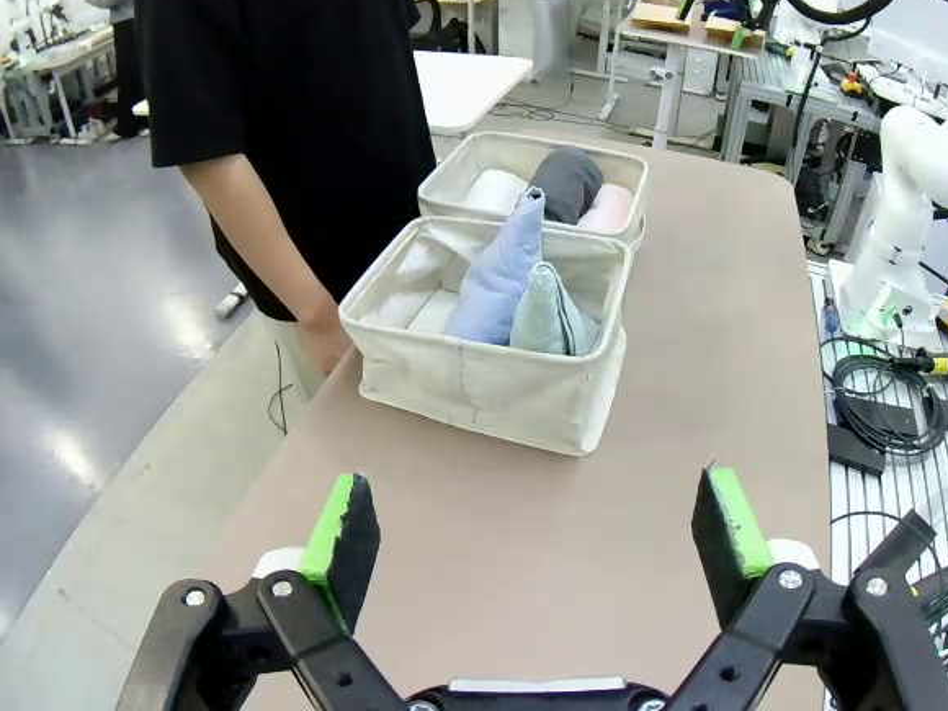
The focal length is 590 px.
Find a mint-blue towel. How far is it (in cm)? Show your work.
Pixel: (551, 316)
Edges: (549, 354), (562, 281)
Apparent size = √((562 - 549)² + (354 - 281)²) = 74 px
Actual size ≈ 6.9 cm
Distance from the camera = focal length × actual size / apparent size = 590 × 6.9 / 74 = 55.0 cm
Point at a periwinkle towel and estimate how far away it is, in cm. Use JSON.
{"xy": [499, 275], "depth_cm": 62.9}
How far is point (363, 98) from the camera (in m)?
0.71
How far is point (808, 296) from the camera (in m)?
0.83
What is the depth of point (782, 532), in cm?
54.2
